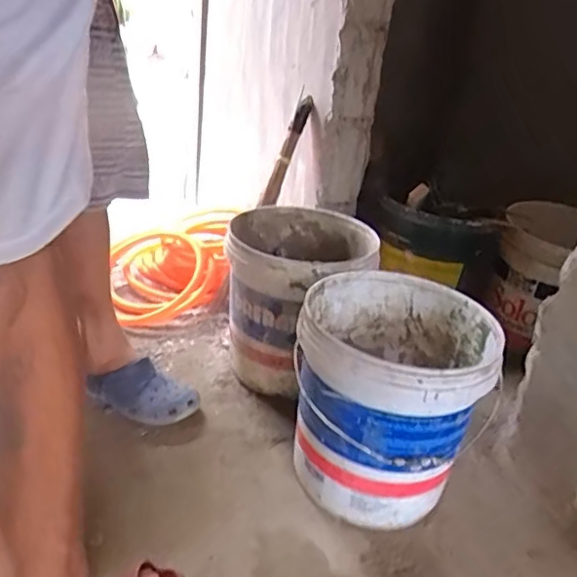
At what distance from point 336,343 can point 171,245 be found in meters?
0.967

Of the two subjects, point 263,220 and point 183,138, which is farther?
point 183,138

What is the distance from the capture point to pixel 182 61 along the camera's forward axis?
2.042m

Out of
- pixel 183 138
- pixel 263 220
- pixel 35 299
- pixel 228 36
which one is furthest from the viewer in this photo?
pixel 183 138

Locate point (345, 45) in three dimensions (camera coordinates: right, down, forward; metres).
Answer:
(0.129, -0.552, 1.278)

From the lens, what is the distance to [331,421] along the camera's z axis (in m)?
0.823

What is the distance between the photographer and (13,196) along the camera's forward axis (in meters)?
0.280

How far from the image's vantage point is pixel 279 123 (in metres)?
1.576

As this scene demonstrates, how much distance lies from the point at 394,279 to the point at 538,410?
1.095ft

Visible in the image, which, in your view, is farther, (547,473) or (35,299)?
(547,473)

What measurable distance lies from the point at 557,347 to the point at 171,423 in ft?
2.241

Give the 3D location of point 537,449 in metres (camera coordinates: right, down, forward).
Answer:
(0.435, 0.282, 0.984)

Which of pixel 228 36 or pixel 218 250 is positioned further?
pixel 228 36

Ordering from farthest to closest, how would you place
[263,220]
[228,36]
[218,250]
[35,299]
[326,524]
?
[228,36]
[218,250]
[263,220]
[326,524]
[35,299]

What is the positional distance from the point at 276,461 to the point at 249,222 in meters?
0.511

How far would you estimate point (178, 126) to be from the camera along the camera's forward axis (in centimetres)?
214.6

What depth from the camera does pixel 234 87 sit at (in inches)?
71.22

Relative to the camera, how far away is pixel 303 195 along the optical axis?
1.488 metres

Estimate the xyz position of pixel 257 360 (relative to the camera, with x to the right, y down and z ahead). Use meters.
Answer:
(-0.062, 0.145, 1.136)

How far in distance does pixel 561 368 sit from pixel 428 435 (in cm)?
26.8

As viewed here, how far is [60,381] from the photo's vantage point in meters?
0.359

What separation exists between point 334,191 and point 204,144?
2.701 ft

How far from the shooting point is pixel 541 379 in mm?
943
